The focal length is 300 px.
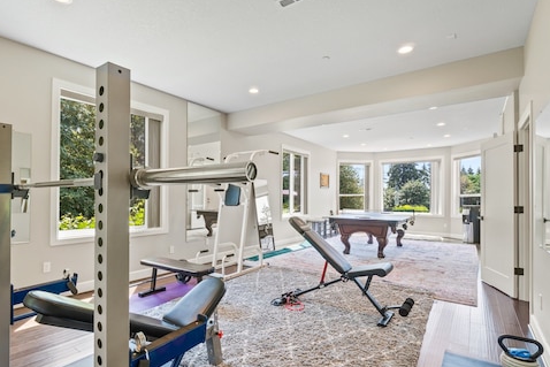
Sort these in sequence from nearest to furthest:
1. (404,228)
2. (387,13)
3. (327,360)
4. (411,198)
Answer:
(327,360), (387,13), (404,228), (411,198)

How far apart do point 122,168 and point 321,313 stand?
8.81ft

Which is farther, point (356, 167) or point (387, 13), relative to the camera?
point (356, 167)

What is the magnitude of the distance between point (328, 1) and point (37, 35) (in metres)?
2.74

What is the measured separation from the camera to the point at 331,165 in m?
9.99

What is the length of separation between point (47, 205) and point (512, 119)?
5.39m

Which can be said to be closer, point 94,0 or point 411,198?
point 94,0

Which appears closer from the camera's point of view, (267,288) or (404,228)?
(267,288)

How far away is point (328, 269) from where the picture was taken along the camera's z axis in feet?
15.5

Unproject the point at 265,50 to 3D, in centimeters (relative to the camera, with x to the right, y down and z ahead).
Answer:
(-13, -145, 337)

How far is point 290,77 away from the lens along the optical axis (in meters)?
4.11

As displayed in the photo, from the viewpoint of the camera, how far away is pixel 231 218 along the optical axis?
15.7 ft

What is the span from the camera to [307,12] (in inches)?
107

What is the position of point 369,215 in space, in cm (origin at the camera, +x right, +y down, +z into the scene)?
(206, 73, 694)

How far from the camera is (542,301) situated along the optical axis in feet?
8.28

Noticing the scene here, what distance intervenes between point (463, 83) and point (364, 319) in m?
2.84

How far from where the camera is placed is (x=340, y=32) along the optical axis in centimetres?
307

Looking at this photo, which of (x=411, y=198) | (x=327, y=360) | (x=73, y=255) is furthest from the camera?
(x=411, y=198)

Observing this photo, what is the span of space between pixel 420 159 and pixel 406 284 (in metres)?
6.62

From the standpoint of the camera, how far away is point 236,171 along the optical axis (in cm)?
67

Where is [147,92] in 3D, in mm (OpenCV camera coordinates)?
(-1825, -1287, 4225)

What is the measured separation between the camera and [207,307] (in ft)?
5.12

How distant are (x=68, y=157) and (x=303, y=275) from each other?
3.79 m
